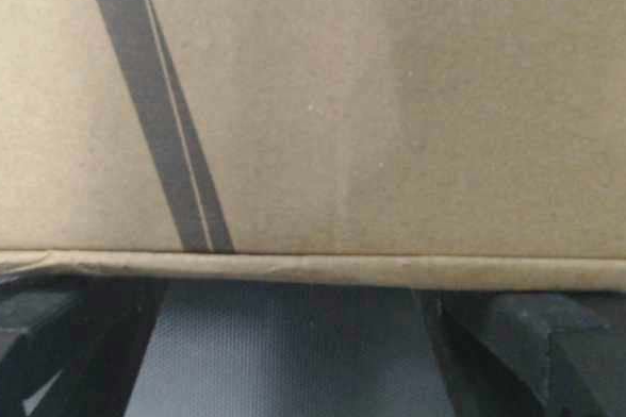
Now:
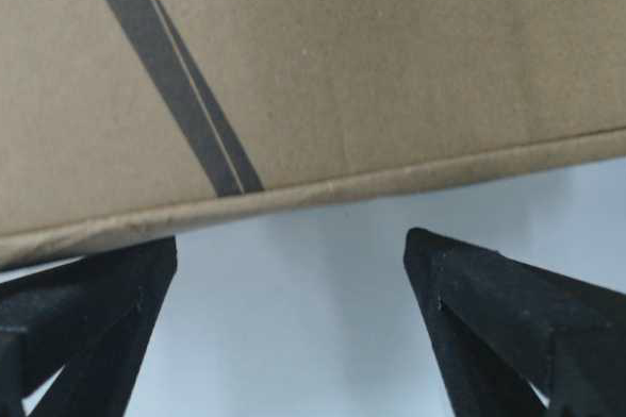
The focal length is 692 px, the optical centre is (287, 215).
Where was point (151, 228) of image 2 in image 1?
moved
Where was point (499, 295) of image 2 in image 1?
on the gripper
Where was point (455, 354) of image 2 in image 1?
on the gripper
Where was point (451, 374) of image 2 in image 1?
on the gripper
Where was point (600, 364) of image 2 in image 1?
on the gripper
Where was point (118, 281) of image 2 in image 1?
on the gripper
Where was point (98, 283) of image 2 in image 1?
on the gripper
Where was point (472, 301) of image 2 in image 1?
on the gripper
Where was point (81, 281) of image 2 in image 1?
on the gripper
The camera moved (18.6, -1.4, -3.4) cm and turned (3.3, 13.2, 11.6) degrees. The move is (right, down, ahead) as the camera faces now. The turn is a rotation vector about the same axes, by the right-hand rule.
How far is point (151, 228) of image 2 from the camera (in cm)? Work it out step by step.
Same point in image 1: it moved, so can't triangulate
Depth ≈ 11.0 cm
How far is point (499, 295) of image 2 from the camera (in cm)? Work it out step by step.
Same point in image 1: it moves with the camera, so can't triangulate
Depth ≈ 10.1 cm
